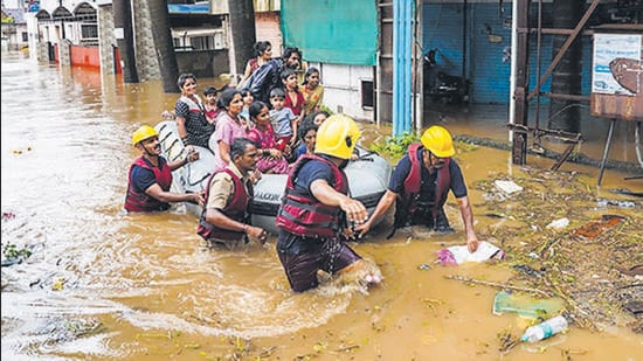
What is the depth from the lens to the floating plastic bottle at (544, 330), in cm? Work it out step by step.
Opposite edges: (520, 340), (567, 321)
Physical span parallel to the image plane ≈ 33.8 cm
Apparent span = √((567 - 520)² + (340 - 321)²) = 51 px
Focal length ≈ 690 px
Depth = focal length × physical span / apparent span = 690 × 33.8 / 51 = 457.3 cm
